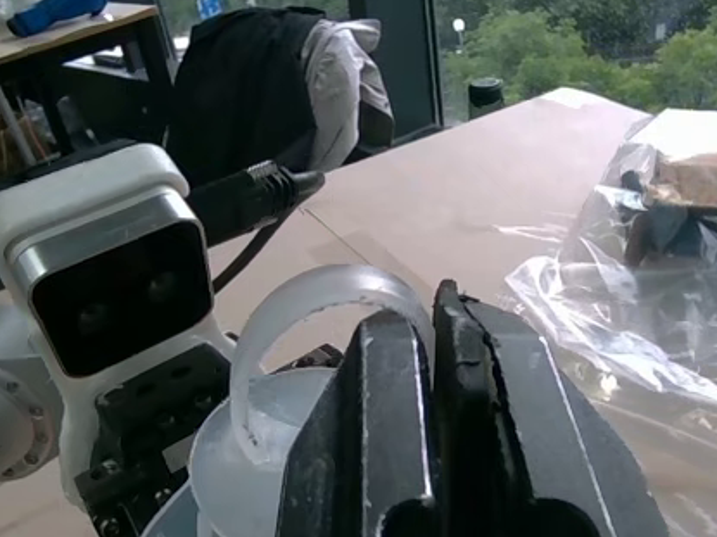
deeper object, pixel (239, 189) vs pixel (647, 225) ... pixel (647, 225)
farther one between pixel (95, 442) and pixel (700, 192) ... pixel (700, 192)
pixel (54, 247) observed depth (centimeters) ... 15
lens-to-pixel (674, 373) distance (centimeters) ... 37
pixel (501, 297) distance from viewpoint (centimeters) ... 47
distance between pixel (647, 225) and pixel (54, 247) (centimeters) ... 38
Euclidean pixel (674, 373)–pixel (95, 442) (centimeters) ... 31
